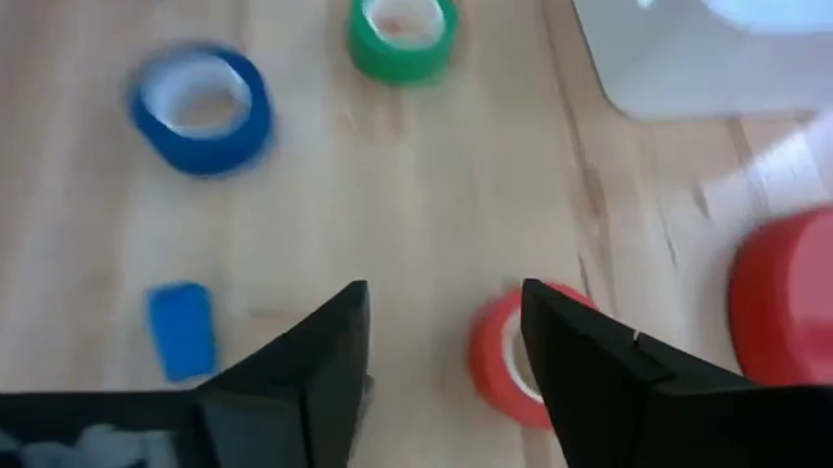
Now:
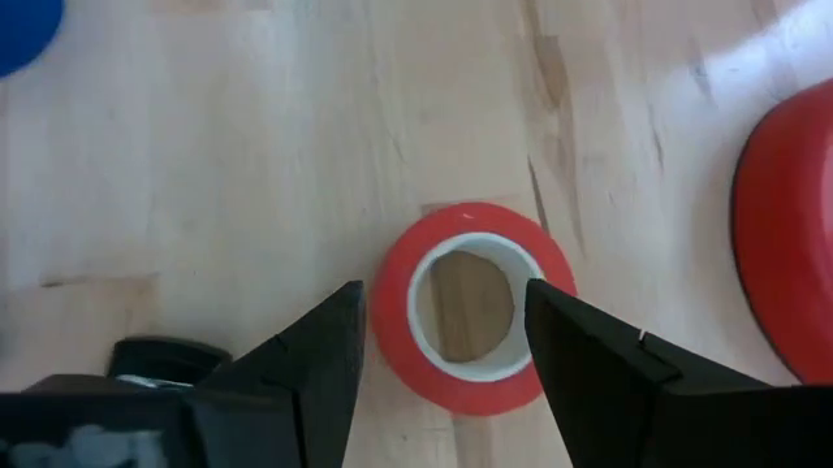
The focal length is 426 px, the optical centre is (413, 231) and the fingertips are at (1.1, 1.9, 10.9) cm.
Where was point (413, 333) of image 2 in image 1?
[508, 370]
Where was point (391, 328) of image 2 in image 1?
[491, 366]
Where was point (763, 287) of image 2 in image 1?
[753, 360]
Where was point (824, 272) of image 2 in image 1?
[795, 350]
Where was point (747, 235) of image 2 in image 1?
[739, 321]
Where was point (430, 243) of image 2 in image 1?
[512, 306]
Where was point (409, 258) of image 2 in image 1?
[503, 315]
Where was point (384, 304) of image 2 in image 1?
[484, 349]
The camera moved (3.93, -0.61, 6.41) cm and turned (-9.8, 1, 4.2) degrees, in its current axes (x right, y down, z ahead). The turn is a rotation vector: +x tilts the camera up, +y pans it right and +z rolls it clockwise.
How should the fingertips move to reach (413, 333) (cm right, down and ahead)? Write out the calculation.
Same point in image 1: (508, 370)
Lens distortion: small
Without the rotation = (508, 370) rotated by (9.8, -1, -4.2) degrees = (504, 286)
Shift in x = 504 - 413 = 91 px
Pixels from centre = 504 - 413 = 91 px
Depth = (focal length · move right - pixels from centre · move ahead) / shift = (426 · 3.93 - 91 · 6.41) / 91 = (1674.18 - 583.31) / 91 = 1090.87 / 91 = 12.0 cm
Right of the camera = (x - centre x) · depth / focal length = (413 - 413) · 12.0 / 426 = 0.0 cm
Down from the camera = (y - centre y) · depth / focal length = (333 - 231) · 12.0 / 426 = 2.9 cm
From the fingertips = (right, down, depth) - fingertips = (0.0, 2.9, 12.0) - (1.1, 1.9, 10.9) = (-1.1, 1.0, 1.1) cm
Is that point where the fingertips would close? maybe
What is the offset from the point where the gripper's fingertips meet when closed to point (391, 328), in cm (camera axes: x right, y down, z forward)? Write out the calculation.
Same point in image 1: (491, 366)
Lens distortion: small
Without the rotation = (491, 366) rotated by (9.8, -1, -4.2) degrees = (487, 284)
Shift in x = 487 - 391 = 96 px
Pixels from centre = 487 - 413 = 74 px
Depth = (focal length · move right - pixels from centre · move ahead) / shift = (426 · 3.93 - 74 · 6.41) / 96 = (1674.18 - 474.34) / 96 = 1199.84 / 96 = 12.5 cm
Right of the camera = (x - centre x) · depth / focal length = (391 - 413) · 12.5 / 426 = -0.6 cm
Down from the camera = (y - centre y) · depth / focal length = (328 - 231) · 12.5 / 426 = 2.8 cm
From the fingertips = (right, down, depth) - fingertips = (-0.6, 2.8, 12.5) - (1.1, 1.9, 10.9) = (-1.7, 0.9, 1.6) cm
Is that point where the fingertips would close? maybe
